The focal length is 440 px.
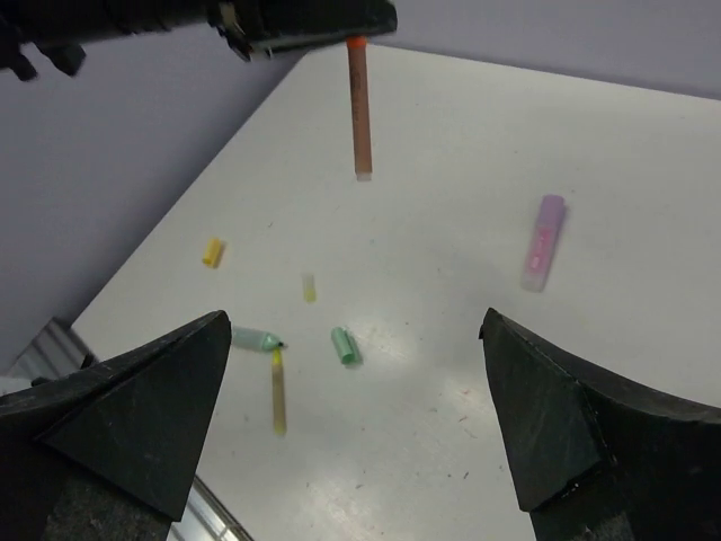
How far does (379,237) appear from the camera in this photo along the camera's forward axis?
0.590 meters

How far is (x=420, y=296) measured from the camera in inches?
20.73

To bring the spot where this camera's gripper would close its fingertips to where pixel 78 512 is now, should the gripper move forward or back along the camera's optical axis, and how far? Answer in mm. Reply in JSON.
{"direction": "back", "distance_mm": 73}

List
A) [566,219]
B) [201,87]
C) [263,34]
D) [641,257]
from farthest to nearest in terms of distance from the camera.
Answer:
1. [201,87]
2. [566,219]
3. [641,257]
4. [263,34]

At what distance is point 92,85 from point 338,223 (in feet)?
1.398

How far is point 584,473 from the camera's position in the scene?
0.261ft

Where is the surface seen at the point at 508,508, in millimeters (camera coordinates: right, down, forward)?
(126, 217, 395)

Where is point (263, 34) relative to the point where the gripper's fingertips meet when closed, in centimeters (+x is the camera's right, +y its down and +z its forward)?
(-5.2, -14.5, 8.8)

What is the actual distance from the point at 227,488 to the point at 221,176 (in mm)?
501

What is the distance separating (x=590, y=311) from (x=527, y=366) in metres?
0.393

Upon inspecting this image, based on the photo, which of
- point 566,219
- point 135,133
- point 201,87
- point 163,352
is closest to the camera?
point 163,352

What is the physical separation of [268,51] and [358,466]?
15.43 inches

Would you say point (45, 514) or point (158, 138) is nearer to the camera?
point (45, 514)

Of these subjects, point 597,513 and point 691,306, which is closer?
point 597,513

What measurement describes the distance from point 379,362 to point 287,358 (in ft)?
0.394

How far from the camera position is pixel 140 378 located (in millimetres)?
94

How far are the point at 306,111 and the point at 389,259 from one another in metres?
0.363

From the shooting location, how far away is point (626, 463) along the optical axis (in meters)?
0.066

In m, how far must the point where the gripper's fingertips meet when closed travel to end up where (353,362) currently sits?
0.377

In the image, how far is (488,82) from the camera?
65.6cm

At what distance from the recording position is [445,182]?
0.595 meters

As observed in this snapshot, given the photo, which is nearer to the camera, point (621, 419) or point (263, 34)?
point (621, 419)

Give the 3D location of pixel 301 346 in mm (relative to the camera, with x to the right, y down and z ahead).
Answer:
(-84, 97, 550)

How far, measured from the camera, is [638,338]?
0.424 m

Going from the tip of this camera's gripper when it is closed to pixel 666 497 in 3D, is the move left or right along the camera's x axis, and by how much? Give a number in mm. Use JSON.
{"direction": "right", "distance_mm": 46}

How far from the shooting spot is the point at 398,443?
1.495 feet

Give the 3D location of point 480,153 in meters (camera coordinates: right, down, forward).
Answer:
(0.151, -0.155, 0.598)
